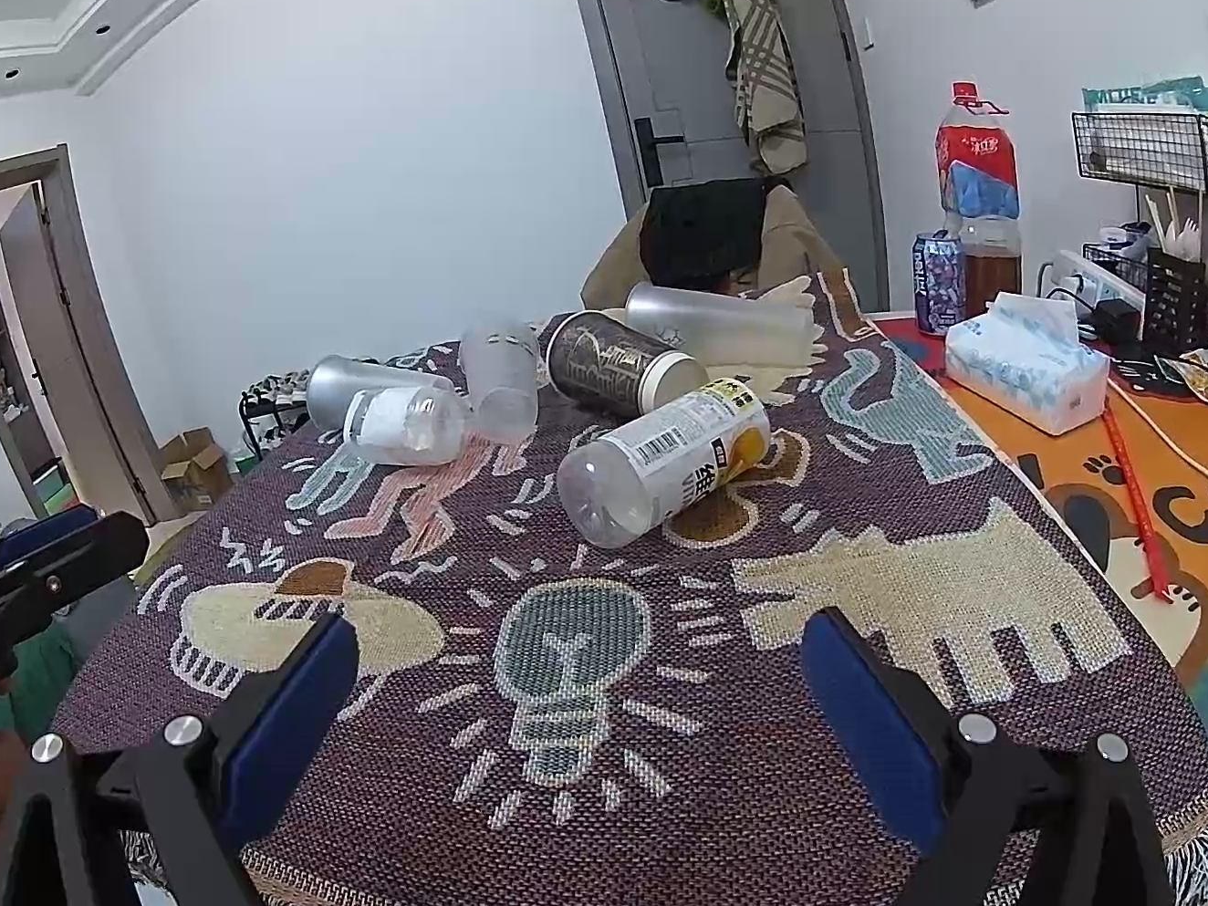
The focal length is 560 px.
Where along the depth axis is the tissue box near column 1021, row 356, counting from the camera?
about 338 mm
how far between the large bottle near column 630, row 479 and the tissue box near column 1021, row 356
about 339 mm
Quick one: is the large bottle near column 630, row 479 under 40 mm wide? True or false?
false
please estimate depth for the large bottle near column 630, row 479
about 307 mm
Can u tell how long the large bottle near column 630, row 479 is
about 140 mm
